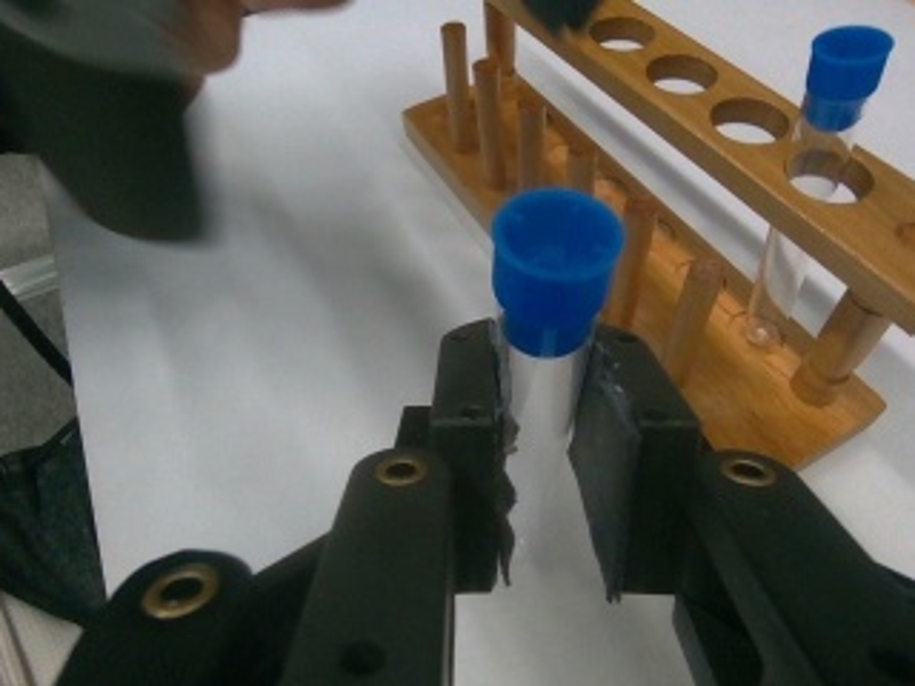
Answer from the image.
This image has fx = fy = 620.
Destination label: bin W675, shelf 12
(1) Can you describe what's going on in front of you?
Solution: My black gripper is holding a clear tube with a blue cap above a white surface. Beside it is a wooden rack with round holes and upright pegs, holding another blue-capped tube. A blurry dark object and part of a person's hand are near the upper left.
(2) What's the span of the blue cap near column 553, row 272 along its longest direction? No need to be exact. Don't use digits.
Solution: Two centimetres.
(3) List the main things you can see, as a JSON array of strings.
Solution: ["test tubes with blue caps", "wooden test tube rack", "black gripper jaws", "white tabletop", "part of a hand", "blurry dark object"]
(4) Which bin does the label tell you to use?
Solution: Bin W675
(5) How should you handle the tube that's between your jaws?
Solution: Grip it gently and keep it upright so that it doesn't crack or slip.
